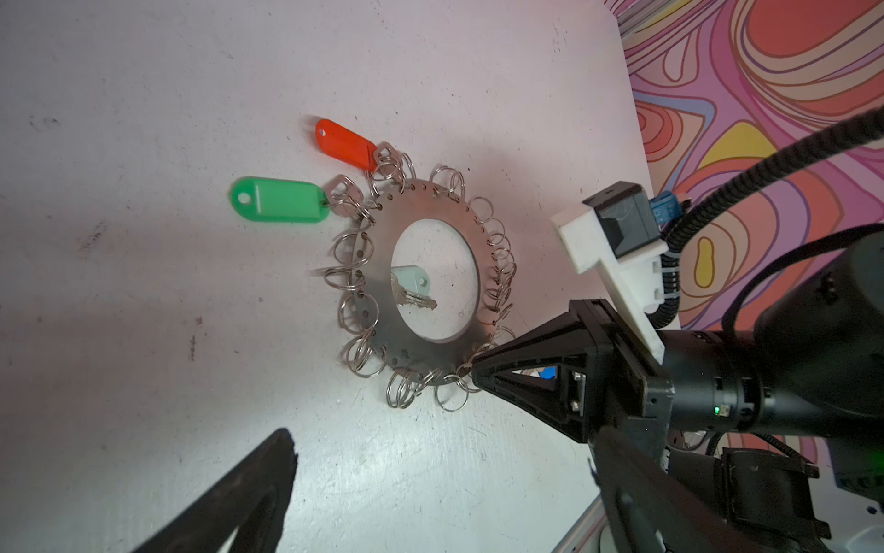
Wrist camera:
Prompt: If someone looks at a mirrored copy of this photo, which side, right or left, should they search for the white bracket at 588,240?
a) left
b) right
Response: a

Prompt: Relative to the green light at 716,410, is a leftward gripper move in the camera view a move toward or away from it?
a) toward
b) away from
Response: b

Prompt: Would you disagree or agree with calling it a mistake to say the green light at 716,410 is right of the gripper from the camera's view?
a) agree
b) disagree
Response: b

